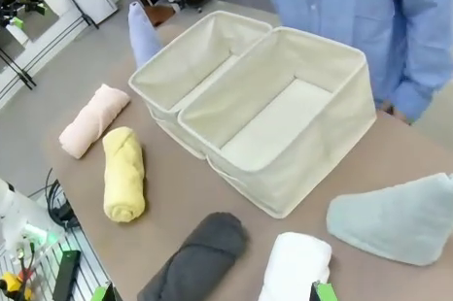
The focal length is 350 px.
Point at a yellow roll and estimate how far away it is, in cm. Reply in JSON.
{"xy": [124, 203], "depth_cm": 66.5}
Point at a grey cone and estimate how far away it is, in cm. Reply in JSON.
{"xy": [403, 222], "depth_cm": 37.8}
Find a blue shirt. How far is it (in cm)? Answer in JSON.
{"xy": [405, 43], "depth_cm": 60.0}
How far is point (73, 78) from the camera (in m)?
3.382
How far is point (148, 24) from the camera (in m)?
0.893
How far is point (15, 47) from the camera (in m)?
3.714
